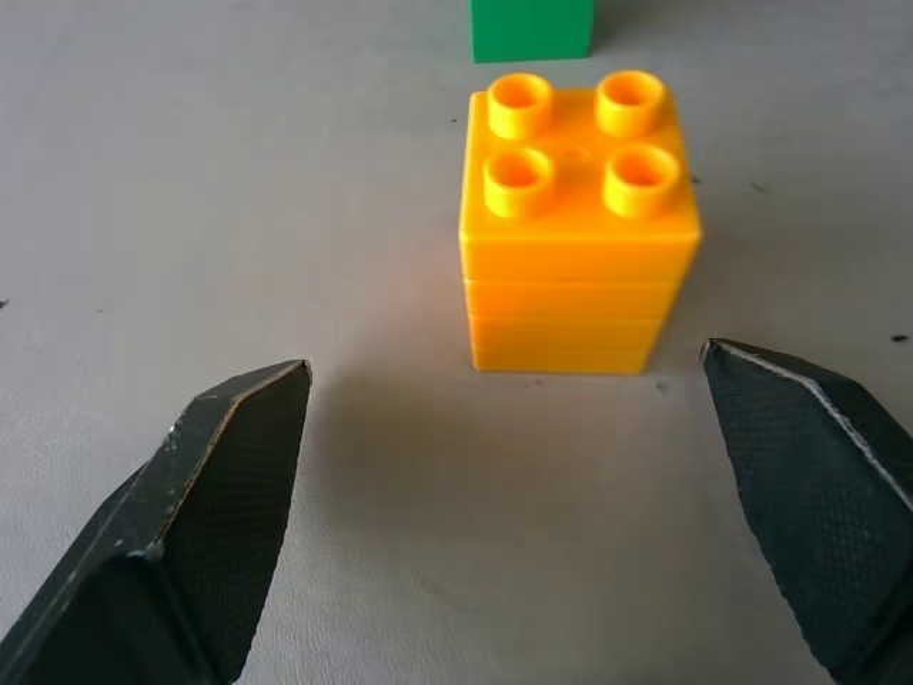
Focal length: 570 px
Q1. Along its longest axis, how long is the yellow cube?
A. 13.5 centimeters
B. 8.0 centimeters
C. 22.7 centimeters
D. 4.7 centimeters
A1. D

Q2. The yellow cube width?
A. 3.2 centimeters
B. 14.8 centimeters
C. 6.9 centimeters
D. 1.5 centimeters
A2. A

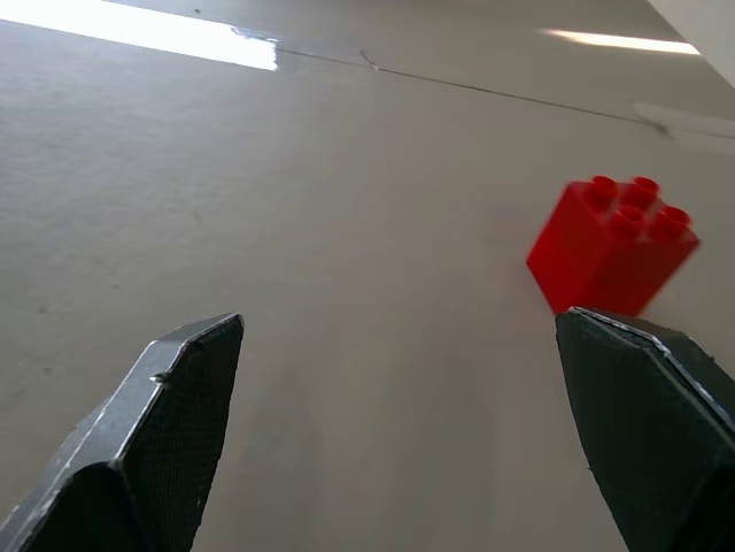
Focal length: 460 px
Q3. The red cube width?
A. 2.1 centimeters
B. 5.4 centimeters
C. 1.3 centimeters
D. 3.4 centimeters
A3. B

